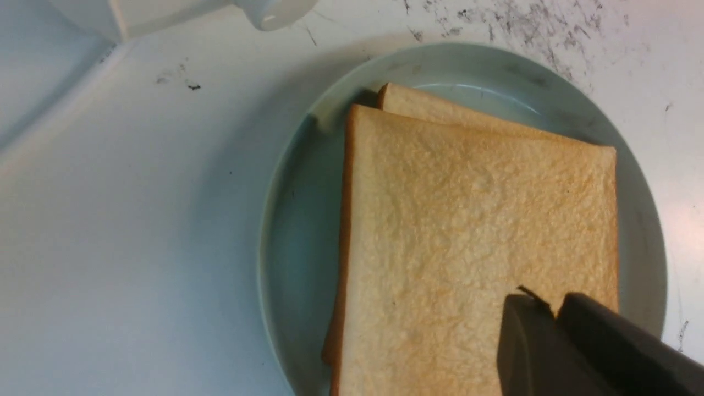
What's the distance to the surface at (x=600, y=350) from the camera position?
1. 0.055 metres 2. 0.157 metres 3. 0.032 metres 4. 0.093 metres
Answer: 4.
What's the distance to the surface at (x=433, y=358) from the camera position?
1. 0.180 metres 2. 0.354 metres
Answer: 1.
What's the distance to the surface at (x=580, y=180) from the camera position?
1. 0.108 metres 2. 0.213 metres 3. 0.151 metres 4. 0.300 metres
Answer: 2.
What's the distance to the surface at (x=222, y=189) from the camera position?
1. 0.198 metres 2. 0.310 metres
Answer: 1.
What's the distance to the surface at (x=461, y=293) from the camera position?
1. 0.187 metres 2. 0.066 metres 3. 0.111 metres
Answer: 1.
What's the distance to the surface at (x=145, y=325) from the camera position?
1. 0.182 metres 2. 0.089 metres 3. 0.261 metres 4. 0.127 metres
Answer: 1.
